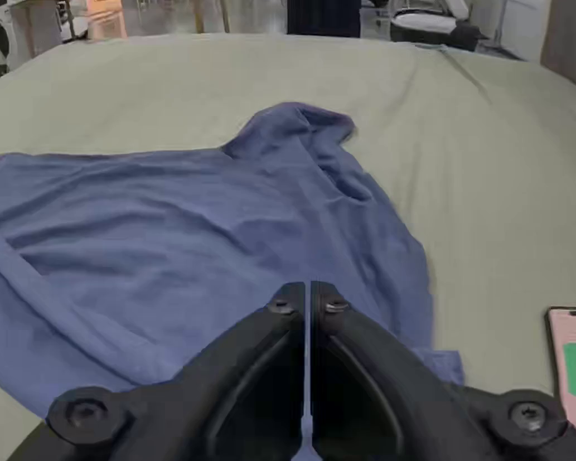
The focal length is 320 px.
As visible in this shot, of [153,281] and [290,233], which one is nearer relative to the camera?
[153,281]

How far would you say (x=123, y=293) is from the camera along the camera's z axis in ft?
0.873

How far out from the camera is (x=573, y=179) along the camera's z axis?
350mm

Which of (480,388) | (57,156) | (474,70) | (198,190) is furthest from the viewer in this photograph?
(474,70)

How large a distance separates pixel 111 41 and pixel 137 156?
96.3cm

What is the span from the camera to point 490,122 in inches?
18.36

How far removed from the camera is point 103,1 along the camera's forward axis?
472.3 cm

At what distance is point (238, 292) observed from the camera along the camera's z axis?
271 mm

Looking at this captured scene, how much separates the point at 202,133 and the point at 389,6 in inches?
181.15

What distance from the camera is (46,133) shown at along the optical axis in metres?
0.467

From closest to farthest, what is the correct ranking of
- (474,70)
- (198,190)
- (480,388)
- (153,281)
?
1. (480,388)
2. (153,281)
3. (198,190)
4. (474,70)

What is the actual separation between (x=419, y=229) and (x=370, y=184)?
0.078 m

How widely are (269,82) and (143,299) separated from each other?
488 millimetres

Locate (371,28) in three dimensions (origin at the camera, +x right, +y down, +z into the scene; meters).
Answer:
(0.897, -2.137, 2.829)

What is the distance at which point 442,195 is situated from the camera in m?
0.347

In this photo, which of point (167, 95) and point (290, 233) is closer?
point (290, 233)

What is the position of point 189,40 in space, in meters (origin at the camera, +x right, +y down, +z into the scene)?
(-0.337, -0.601, 0.875)

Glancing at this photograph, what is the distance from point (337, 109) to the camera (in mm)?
499

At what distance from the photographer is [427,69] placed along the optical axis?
653mm

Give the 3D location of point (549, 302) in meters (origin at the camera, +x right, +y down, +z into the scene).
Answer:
(0.247, 0.088, 0.238)

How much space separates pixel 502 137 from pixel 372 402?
53.1 centimetres

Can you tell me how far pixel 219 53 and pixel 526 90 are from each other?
817 mm

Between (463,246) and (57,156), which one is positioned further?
(57,156)
